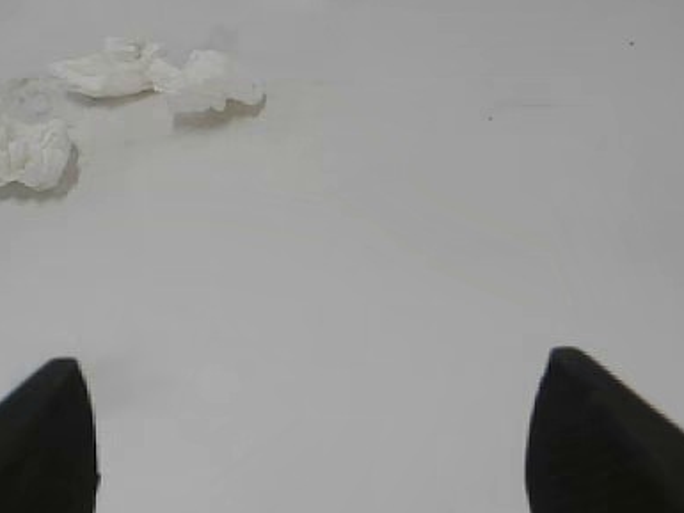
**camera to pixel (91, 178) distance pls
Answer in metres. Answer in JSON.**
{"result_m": 0.451}

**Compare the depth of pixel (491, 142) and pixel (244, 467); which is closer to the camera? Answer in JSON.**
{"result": "pixel (244, 467)"}

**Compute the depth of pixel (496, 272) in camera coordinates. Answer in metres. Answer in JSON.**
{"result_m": 0.426}

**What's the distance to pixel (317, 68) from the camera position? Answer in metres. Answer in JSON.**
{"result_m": 0.509}

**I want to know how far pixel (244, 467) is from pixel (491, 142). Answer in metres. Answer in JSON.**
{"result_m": 0.226}

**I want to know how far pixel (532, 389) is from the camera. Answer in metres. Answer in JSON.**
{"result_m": 0.388}

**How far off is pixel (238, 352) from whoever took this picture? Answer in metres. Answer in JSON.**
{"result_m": 0.393}

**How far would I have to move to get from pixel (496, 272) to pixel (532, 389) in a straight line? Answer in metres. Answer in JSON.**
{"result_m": 0.064}

